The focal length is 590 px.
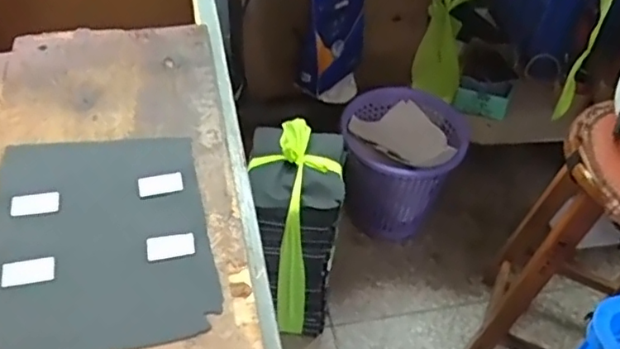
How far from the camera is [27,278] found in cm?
44.4

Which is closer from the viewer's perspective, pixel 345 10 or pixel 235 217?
pixel 235 217

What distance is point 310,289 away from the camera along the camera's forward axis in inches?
45.52

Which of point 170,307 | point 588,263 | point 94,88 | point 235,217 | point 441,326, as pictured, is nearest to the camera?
point 170,307

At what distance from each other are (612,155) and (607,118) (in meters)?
0.09

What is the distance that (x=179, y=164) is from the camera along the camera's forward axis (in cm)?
53.9

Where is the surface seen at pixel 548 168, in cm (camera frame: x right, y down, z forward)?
(59.4, -1.5, 147.8)

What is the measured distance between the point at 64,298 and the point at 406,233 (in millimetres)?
1117

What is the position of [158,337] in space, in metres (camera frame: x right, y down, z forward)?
(-0.108, 0.115, 0.422)

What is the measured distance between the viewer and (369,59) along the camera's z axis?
74.69 inches

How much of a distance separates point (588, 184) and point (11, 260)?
725 millimetres

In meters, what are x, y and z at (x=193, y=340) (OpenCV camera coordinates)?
(-0.083, 0.118, 0.421)

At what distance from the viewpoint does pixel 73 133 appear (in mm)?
565

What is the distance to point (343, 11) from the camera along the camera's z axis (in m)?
1.44

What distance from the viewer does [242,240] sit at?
490 mm

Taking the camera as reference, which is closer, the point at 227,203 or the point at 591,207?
the point at 227,203

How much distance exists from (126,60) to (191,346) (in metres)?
0.36

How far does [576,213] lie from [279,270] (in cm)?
52.5

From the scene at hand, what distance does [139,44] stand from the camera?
68.0cm

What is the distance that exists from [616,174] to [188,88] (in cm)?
57.6

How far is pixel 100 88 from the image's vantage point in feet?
2.04

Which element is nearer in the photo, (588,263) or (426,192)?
(426,192)

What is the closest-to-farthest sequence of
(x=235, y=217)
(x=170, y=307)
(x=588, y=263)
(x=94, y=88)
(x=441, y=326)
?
(x=170, y=307), (x=235, y=217), (x=94, y=88), (x=441, y=326), (x=588, y=263)
